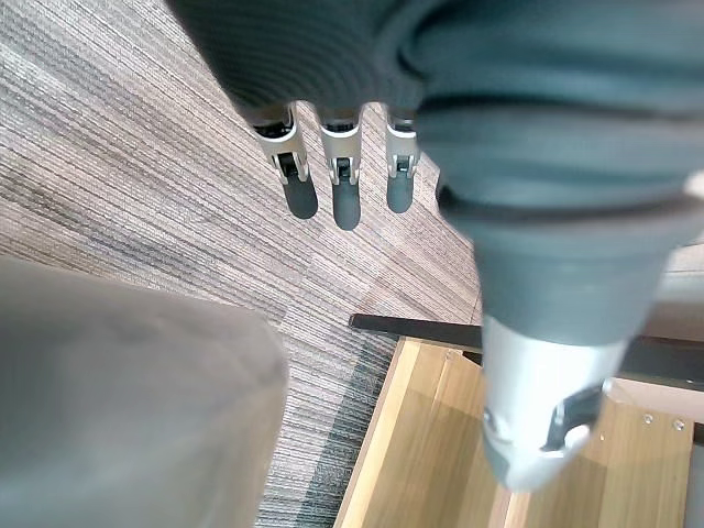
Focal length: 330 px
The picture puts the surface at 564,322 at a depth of 4.7 cm.
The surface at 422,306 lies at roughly 58.7 cm from the camera.
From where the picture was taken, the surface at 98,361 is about 17.6 cm away.
